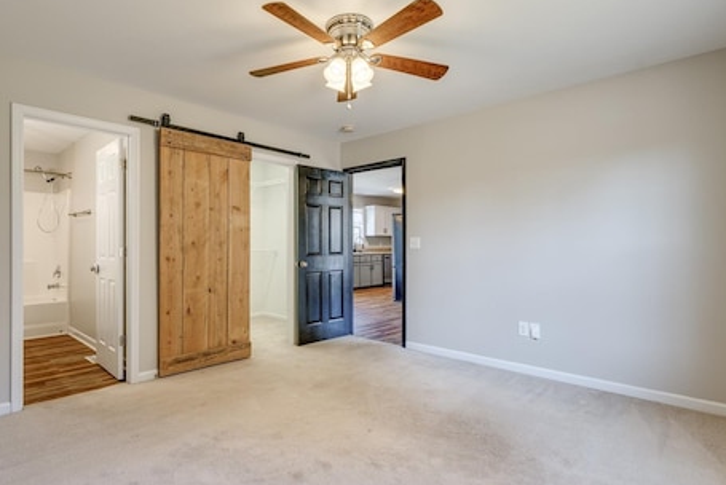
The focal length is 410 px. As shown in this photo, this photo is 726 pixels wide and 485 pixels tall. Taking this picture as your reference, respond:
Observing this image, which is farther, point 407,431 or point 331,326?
point 331,326

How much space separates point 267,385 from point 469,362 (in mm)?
1955

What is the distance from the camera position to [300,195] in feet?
15.1

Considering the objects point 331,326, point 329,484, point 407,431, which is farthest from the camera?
point 331,326

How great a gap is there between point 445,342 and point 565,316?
1.17 m

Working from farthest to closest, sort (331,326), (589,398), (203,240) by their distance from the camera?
(331,326) → (203,240) → (589,398)

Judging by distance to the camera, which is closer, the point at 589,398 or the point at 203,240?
the point at 589,398

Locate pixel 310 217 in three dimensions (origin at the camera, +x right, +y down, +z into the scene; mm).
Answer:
(-620, -274, 4685)

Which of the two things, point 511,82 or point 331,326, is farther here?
point 331,326

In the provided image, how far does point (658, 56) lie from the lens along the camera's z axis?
3022 millimetres

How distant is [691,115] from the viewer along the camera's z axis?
3042 millimetres

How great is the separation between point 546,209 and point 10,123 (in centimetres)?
408

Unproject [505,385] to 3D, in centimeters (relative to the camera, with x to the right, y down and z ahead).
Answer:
(113, 116, 340)

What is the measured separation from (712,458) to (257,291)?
18.9ft

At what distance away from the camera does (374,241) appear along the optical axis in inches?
437

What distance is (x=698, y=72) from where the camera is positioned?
3028 millimetres

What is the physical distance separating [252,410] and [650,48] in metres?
3.56

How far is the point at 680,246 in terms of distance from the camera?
3.05 meters

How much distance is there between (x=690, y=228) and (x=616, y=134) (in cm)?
85

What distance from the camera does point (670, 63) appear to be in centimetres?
311

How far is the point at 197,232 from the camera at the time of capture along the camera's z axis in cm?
367

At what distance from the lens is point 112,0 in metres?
2.14

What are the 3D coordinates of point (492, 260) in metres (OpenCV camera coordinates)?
(1.19, 0.18, 3.97)
